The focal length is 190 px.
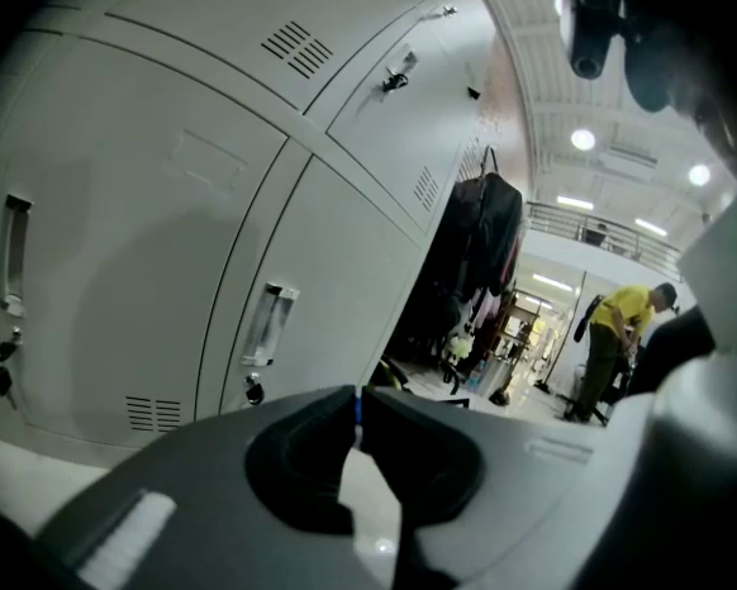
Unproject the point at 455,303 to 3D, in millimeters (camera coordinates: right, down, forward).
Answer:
(411, 38, 866)

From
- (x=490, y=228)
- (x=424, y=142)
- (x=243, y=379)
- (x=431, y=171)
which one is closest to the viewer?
(x=243, y=379)

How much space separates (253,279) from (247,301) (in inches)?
1.03

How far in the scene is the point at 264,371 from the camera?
0.222 m

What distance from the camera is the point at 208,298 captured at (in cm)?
15.3

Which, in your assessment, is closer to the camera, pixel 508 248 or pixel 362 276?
pixel 362 276

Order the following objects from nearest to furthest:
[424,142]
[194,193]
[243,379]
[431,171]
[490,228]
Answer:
[194,193], [243,379], [424,142], [431,171], [490,228]

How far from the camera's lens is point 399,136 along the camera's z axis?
0.801 ft

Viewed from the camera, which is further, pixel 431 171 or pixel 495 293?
pixel 495 293

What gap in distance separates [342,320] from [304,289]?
8.8 cm

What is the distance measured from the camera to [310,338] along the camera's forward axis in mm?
258

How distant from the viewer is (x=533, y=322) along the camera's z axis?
52.41 inches

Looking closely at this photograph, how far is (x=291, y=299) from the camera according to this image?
0.219 meters

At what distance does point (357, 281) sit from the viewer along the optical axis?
0.283 meters

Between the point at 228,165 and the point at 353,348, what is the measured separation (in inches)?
12.31

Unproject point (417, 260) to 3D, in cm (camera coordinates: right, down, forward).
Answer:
(9.8, -7.0, 37.6)

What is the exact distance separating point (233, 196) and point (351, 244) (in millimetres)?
152

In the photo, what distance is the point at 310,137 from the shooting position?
167 millimetres

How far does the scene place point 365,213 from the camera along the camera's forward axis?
0.252 m

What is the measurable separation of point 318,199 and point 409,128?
21.1cm

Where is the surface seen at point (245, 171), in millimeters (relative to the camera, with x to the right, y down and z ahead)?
(-113, -116, 140)

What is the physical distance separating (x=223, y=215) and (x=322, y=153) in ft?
0.412

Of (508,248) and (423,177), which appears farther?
(508,248)
